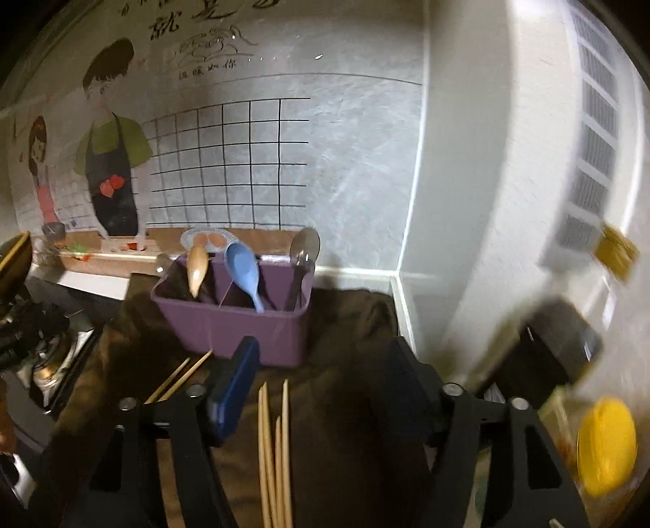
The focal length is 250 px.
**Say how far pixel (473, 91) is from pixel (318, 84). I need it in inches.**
about 7.6 in

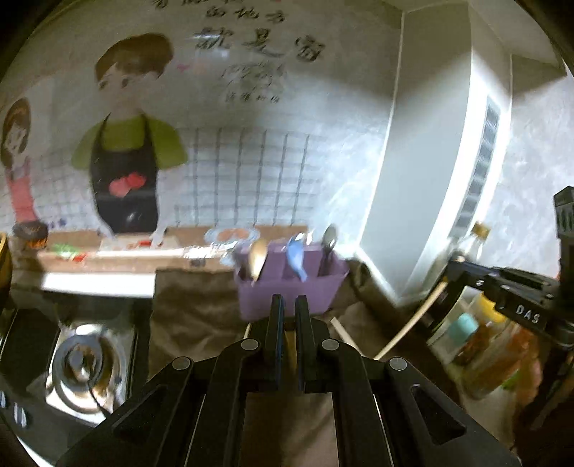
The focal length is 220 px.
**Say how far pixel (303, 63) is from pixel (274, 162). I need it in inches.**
about 8.0 in

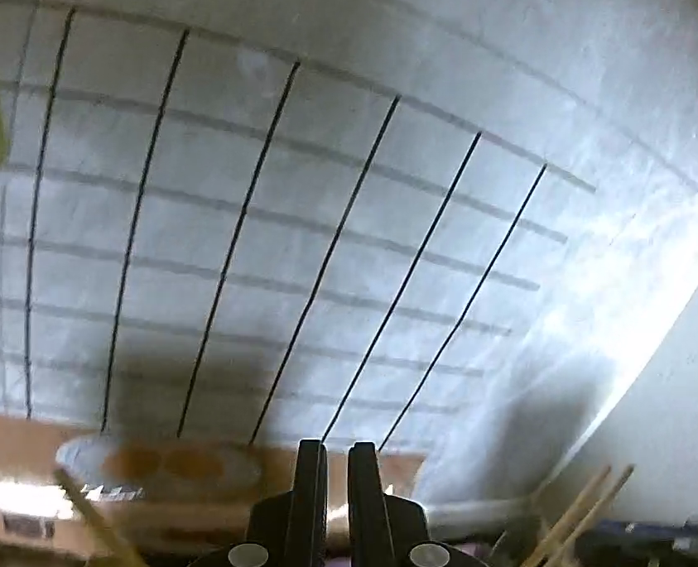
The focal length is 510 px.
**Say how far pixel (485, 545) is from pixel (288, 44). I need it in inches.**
about 15.3 in

